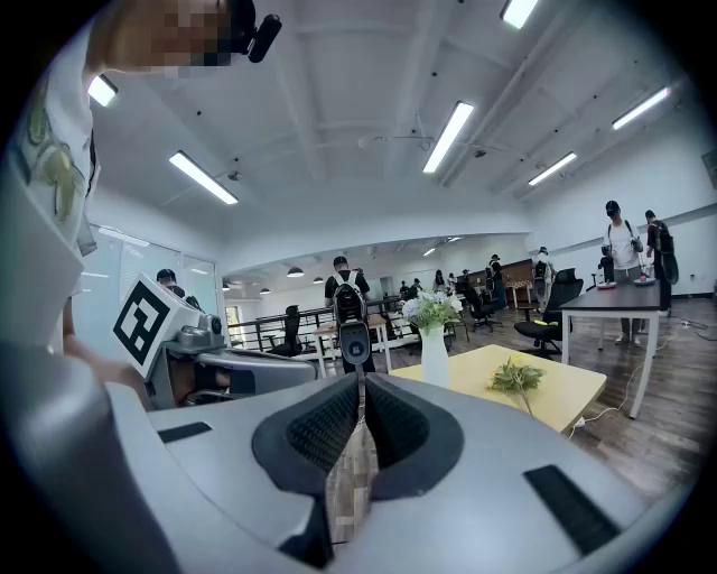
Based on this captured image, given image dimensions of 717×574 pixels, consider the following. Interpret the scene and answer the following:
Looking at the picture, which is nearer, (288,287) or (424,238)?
(424,238)

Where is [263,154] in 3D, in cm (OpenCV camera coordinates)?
(-177.2, -245.2, 233.6)

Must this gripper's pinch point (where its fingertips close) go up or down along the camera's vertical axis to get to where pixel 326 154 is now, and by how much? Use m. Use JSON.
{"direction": "up", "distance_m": 2.697}

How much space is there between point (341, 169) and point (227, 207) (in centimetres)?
278.6

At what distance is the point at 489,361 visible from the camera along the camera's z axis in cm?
65.2

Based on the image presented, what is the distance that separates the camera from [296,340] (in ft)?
9.554

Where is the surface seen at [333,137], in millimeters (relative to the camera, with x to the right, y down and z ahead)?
(-514, -2731, 2423)

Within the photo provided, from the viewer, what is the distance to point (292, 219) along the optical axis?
11.654 ft

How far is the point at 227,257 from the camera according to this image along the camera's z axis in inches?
133.51

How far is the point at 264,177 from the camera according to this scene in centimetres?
289.0

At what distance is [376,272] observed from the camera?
5.842 m

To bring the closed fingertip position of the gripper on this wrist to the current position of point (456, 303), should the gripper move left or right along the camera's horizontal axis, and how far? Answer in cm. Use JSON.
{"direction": "right", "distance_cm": 31.1}

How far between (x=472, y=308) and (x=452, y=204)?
266.1cm

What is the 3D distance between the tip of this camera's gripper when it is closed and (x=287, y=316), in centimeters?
311.5

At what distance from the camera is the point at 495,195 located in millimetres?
3917

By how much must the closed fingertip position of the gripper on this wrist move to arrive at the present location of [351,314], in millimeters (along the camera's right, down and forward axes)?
(-121, 237, 1884)

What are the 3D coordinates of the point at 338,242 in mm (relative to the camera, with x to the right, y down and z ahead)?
(-501, -1022, 3590)

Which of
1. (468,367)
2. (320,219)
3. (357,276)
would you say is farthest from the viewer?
(320,219)

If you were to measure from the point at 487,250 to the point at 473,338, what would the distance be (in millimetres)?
4189

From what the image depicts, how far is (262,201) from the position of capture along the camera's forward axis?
3.434 metres

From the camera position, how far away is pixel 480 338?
288.2 centimetres

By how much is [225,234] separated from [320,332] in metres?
3.565

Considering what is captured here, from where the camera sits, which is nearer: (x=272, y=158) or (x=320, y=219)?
(x=272, y=158)

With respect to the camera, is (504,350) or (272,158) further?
(272,158)

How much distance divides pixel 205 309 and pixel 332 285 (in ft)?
10.014

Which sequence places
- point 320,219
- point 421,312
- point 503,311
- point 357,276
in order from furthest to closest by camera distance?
point 503,311 > point 320,219 > point 357,276 > point 421,312

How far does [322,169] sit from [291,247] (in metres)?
1.795
